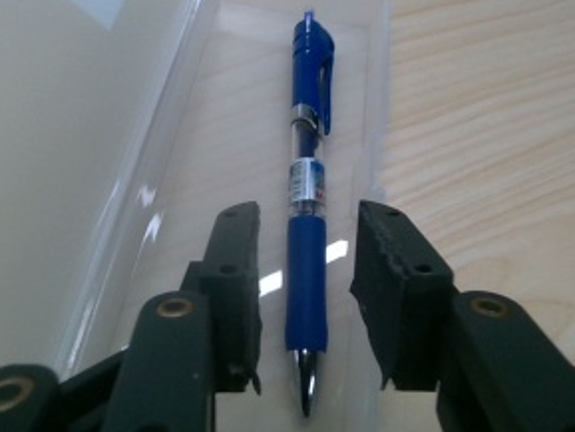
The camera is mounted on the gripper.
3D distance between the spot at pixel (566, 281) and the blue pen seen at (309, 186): 9.2 cm
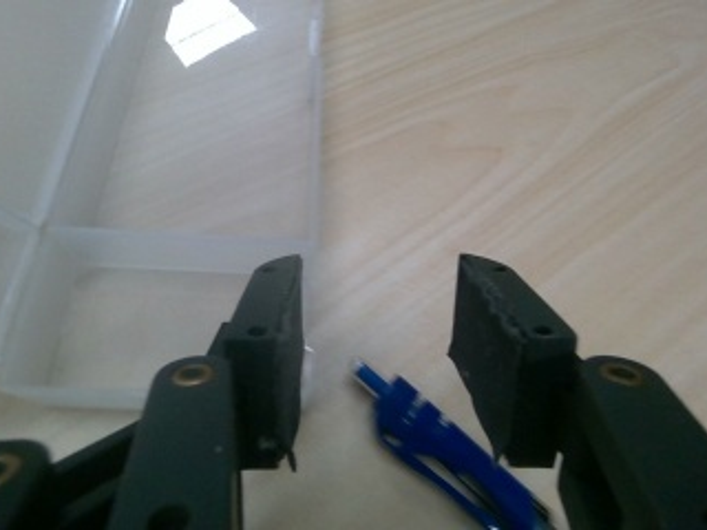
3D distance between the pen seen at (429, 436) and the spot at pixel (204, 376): 7.5 cm
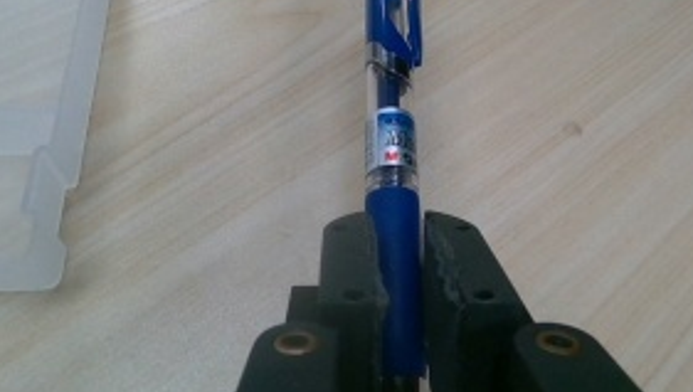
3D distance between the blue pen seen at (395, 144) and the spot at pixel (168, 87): 8.7 cm
